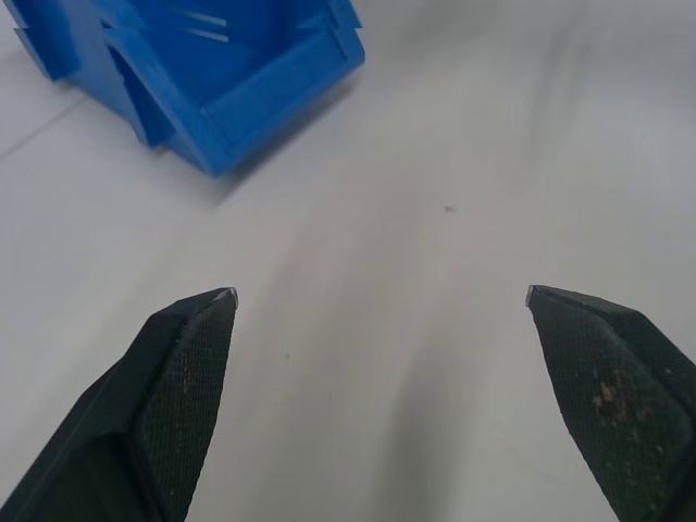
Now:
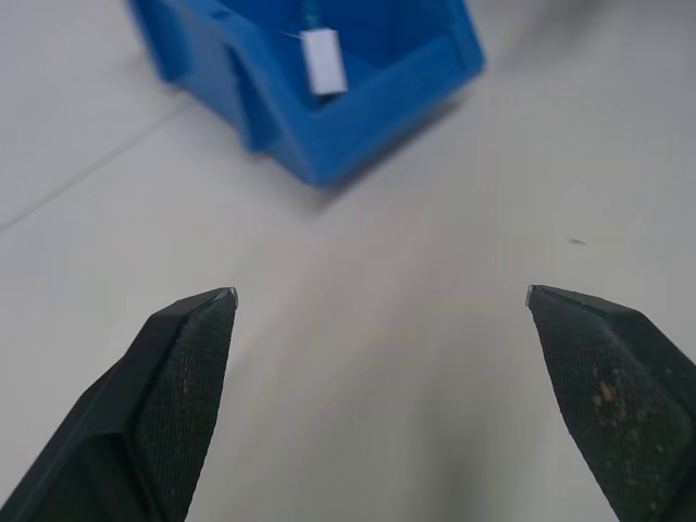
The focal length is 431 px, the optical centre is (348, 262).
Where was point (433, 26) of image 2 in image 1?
[317, 17]
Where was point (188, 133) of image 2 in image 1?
[84, 131]
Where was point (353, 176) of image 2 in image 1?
[251, 165]
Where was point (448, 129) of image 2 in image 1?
[339, 115]
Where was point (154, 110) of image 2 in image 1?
[45, 108]
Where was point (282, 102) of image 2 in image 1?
[170, 99]
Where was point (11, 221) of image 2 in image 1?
out of view
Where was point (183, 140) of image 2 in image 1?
[78, 139]
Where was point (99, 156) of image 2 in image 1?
out of view
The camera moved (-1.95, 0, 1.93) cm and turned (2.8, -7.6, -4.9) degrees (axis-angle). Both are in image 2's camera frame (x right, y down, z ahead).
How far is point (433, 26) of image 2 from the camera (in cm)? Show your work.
Match in image 1: (317, 17)
Lens distortion: small
With the camera's turn undone = (317, 17) rotated by (-2.8, 7.6, 4.9) degrees = (394, 44)
Parallax in x = 394 - 433 = -39 px
Pixels from centre = 394 - 348 = 46 px
Depth = (focal length * move right - pixels from centre * move ahead) / parallax = (431 * (-1.95) - 46 * 1.93) / (-39) = (-840.45 - 88.78) / (-39) = -929.23 / (-39) = 23.8 cm
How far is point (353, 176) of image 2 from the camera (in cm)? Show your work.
Match in image 1: (251, 165)
Lens distortion: small
With the camera's turn undone = (251, 165) rotated by (-2.8, 7.6, 4.9) degrees = (318, 183)
Parallax in x = 318 - 353 = -35 px
Pixels from centre = 318 - 348 = -30 px
Depth = (focal length * move right - pixels from centre * move ahead) / parallax = (431 * (-1.95) - (-30) * 1.93) / (-35) = (-840.45 - (-57.9)) / (-35) = -782.55 / (-35) = 22.4 cm
